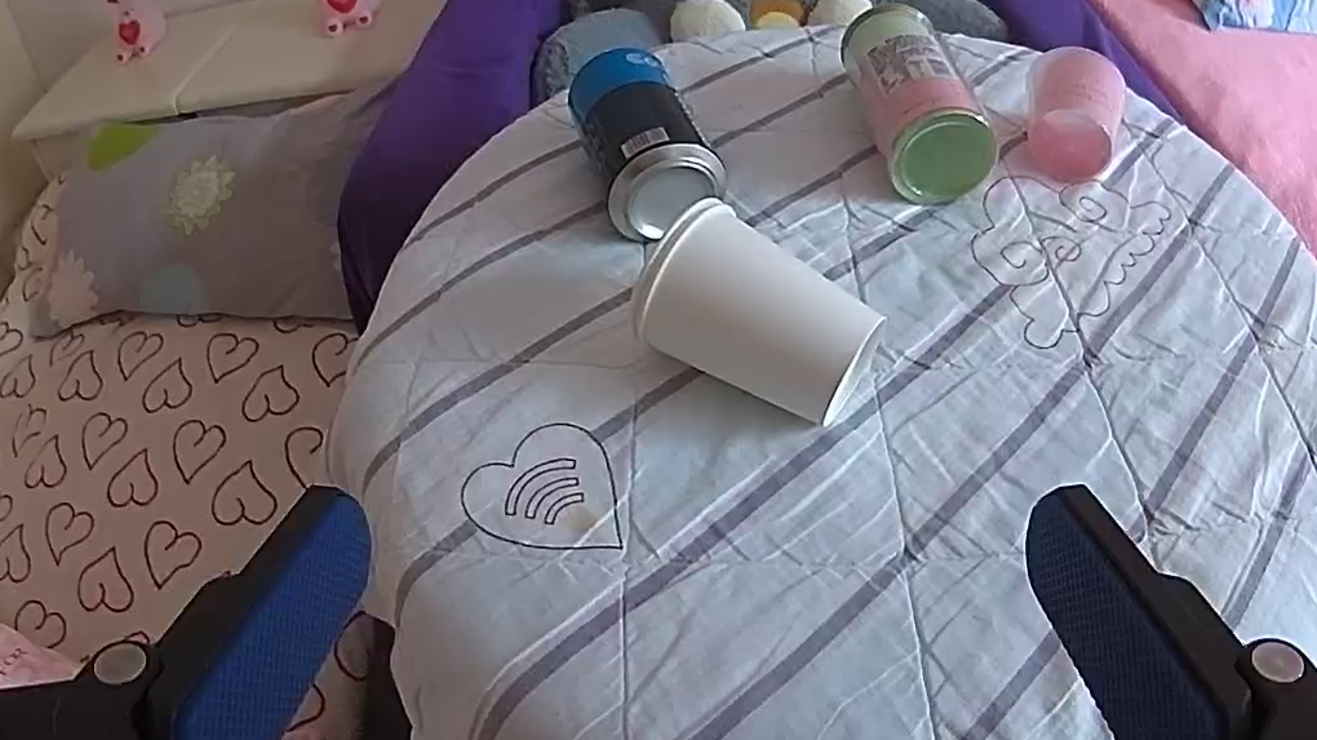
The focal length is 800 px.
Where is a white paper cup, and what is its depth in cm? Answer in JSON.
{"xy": [721, 296], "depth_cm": 31.8}
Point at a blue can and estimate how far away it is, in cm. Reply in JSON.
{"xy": [642, 138], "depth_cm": 39.6}
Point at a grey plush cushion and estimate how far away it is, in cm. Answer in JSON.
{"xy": [218, 209], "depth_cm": 95.7}
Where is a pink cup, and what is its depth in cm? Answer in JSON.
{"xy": [1080, 92], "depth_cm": 42.5}
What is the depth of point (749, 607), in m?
0.272
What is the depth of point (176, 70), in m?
1.186
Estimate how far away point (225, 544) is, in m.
0.734
